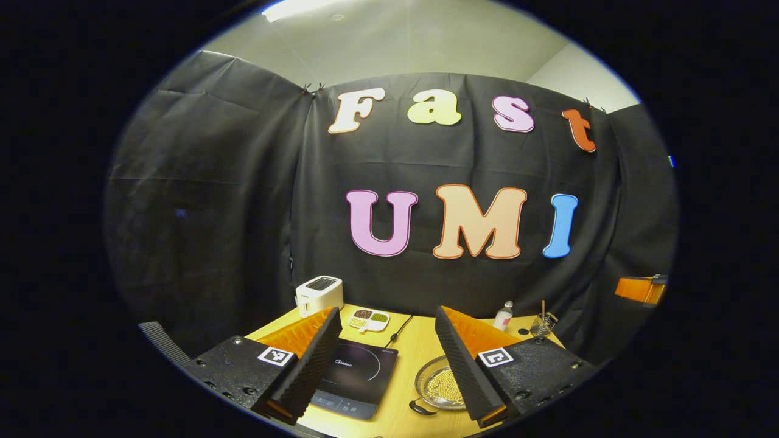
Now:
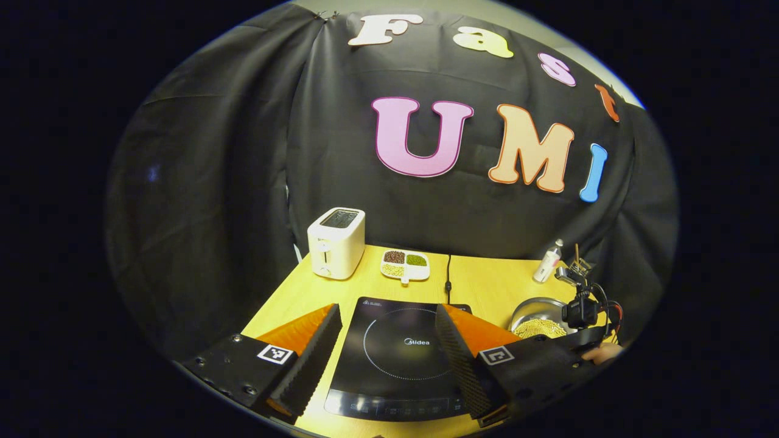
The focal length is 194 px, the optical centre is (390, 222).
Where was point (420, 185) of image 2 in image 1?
[384, 261]
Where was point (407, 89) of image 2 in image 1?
[369, 180]
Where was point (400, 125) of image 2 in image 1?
[365, 215]
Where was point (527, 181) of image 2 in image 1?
[474, 253]
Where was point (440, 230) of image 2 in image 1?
[402, 296]
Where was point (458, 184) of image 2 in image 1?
[413, 260]
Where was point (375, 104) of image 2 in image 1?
[348, 197]
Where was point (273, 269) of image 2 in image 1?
[278, 314]
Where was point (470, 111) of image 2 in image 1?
[414, 198]
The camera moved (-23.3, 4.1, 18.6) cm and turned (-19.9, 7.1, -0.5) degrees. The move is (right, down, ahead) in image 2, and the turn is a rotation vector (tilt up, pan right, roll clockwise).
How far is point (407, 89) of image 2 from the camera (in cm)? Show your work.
In image 1: (369, 180)
Lens distortion: too large to triangulate
Depth by eye ~ 49.0 cm
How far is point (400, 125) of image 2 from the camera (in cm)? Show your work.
In image 1: (365, 215)
Lens distortion: too large to triangulate
Depth by eye ~ 55.3 cm
